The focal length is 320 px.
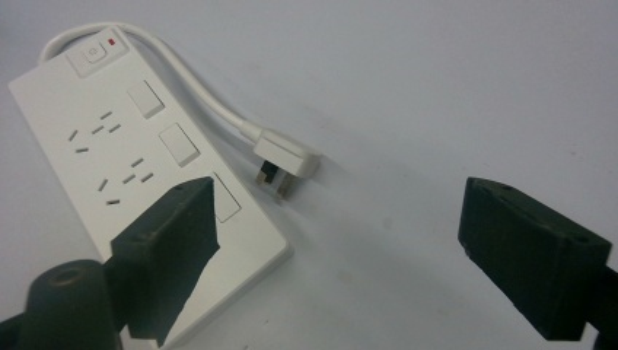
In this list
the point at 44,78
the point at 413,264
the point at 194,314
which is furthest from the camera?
the point at 44,78

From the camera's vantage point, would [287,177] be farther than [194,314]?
Yes

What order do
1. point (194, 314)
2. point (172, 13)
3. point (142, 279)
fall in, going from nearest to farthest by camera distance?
point (142, 279), point (194, 314), point (172, 13)

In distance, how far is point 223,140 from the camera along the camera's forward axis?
22.4 cm

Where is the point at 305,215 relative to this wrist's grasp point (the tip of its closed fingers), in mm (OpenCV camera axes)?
(-11, 17, 90)

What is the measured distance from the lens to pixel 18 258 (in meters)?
0.200

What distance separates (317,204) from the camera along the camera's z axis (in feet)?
0.671

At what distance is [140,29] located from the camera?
25.5 cm

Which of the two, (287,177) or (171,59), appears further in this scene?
(171,59)

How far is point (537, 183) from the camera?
0.203 m

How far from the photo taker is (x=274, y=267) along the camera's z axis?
0.609 ft

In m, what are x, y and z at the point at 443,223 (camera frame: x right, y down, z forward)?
(0.085, 0.030, 0.196)

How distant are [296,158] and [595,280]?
13.7cm

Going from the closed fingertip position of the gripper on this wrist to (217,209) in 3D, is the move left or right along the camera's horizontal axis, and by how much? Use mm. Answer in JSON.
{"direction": "left", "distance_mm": 60}

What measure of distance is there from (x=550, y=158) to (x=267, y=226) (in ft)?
0.626

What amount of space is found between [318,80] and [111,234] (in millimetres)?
170

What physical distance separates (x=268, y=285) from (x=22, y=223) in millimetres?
170

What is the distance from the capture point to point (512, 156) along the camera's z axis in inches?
8.29

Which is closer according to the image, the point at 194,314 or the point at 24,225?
the point at 194,314

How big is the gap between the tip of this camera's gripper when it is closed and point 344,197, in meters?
0.095

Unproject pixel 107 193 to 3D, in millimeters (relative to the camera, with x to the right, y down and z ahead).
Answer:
(-120, 10, 188)

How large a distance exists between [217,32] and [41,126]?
0.470 feet

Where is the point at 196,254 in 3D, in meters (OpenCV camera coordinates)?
(-0.030, 0.021, 0.086)

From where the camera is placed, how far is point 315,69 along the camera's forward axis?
9.57 inches

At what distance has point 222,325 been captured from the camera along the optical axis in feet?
0.595

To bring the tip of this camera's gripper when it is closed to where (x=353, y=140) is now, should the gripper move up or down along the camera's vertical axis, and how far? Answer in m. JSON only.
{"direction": "up", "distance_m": 0.033}

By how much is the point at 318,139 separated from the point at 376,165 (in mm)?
44
